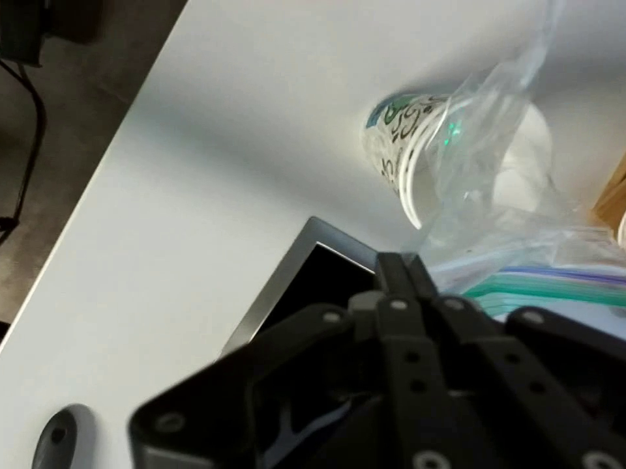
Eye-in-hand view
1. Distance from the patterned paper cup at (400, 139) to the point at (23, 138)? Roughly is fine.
99 cm.
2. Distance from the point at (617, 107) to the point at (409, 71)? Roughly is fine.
20 cm.
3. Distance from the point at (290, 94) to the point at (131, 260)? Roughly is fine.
17 cm.
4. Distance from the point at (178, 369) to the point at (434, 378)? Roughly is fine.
36 cm.
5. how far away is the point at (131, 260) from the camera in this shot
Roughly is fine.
36 cm.
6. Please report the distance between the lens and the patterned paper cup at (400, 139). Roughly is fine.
28 cm.
